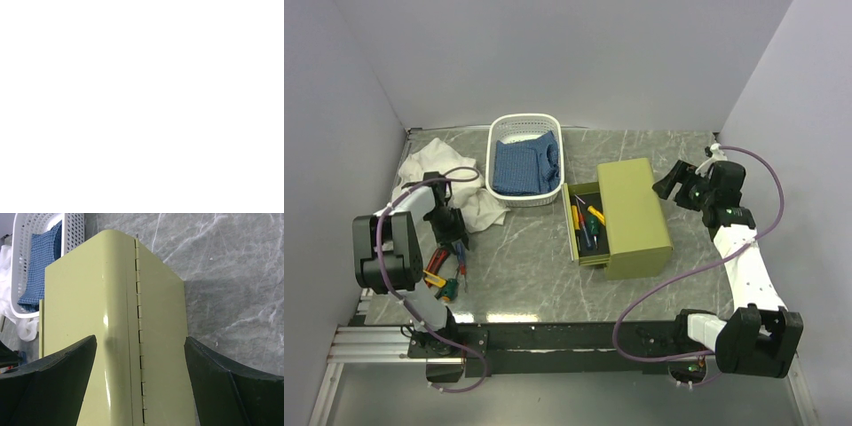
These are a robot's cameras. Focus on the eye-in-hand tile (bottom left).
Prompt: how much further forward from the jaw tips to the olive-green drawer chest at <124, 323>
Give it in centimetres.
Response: 1.8 centimetres

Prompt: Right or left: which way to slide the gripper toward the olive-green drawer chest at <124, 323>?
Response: left

